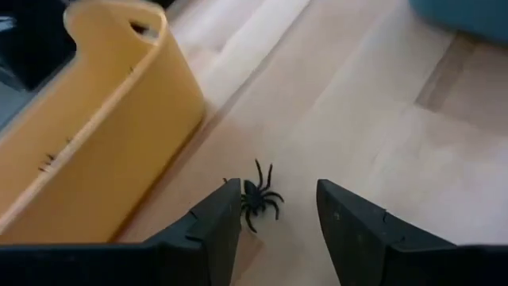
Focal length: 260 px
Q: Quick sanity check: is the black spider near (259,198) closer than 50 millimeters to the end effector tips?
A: yes
